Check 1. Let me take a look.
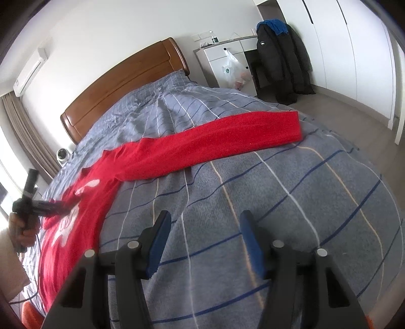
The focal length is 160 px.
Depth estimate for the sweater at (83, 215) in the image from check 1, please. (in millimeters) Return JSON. {"estimate_mm": 228}
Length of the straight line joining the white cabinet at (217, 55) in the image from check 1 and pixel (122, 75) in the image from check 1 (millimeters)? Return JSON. {"estimate_mm": 1056}
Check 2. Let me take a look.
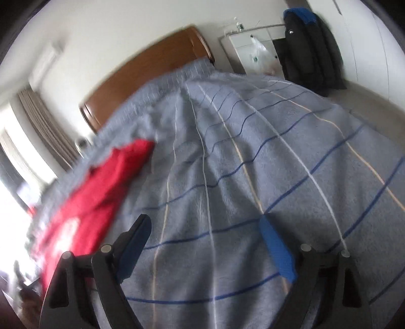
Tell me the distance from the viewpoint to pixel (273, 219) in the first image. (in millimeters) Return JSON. {"estimate_mm": 110}
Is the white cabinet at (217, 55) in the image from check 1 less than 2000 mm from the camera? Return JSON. {"estimate": true}
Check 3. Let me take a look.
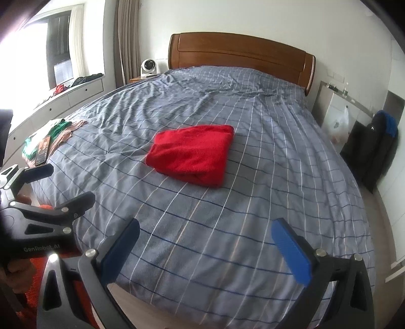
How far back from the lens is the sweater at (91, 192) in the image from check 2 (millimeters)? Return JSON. {"estimate_mm": 288}
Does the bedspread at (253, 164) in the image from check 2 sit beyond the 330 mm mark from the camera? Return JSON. {"estimate": false}
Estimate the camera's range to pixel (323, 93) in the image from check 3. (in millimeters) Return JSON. {"estimate_mm": 1220}
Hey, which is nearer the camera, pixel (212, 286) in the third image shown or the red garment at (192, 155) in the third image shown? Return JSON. {"estimate": "pixel (212, 286) in the third image shown"}
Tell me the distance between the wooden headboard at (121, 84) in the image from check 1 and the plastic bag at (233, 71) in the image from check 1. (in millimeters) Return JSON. {"estimate_mm": 1212}
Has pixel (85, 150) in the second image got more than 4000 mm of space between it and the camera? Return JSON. {"estimate": false}
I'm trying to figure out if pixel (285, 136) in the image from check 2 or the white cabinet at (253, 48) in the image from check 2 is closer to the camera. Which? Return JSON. {"estimate": "pixel (285, 136) in the image from check 2"}
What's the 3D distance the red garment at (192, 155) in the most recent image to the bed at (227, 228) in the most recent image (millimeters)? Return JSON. {"estimate_mm": 176}
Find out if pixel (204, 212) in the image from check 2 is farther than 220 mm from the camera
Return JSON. {"estimate": false}
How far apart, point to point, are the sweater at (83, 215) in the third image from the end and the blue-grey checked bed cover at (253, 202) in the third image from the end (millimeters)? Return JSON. {"estimate_mm": 302}
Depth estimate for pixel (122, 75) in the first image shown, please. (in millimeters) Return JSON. {"estimate_mm": 1317}
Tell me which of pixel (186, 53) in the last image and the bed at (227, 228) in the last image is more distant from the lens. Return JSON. {"estimate": "pixel (186, 53) in the last image"}
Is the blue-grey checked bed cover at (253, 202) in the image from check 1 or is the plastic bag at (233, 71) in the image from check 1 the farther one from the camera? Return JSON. {"estimate": "plastic bag"}
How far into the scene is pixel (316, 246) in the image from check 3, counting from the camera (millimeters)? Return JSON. {"estimate_mm": 242}
